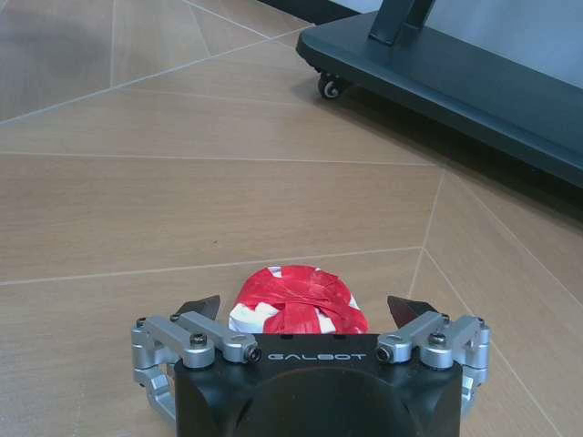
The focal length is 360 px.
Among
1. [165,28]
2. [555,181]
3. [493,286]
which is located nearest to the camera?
[493,286]

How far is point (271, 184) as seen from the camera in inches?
14.47

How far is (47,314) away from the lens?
0.217 meters

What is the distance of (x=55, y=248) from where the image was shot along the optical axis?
251 millimetres

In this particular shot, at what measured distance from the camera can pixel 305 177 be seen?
393 millimetres

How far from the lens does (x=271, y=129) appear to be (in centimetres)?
45.1

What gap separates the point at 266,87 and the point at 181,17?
0.288 meters

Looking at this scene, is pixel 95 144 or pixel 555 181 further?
pixel 555 181

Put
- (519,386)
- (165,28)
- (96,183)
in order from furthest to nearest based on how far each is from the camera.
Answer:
(165,28), (96,183), (519,386)

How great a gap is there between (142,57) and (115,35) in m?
0.077

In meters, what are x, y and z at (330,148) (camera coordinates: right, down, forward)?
(0.055, -0.092, 0.454)

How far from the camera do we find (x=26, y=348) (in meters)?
0.201

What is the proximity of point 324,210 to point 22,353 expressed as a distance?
0.260 metres

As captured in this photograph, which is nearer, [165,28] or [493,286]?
[493,286]

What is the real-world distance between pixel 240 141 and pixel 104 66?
0.723 ft

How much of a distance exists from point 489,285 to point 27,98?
0.504 metres

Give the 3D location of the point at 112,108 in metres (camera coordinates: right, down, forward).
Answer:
(-0.195, -0.126, 0.394)

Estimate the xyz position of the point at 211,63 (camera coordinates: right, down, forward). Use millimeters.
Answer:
(-118, -248, 555)

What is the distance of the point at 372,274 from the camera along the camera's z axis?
31.1cm

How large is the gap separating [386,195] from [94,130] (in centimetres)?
32.0

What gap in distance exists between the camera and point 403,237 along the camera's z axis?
36.0 cm

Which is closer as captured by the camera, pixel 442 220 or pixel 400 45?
pixel 442 220

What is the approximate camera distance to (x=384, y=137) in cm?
51.8
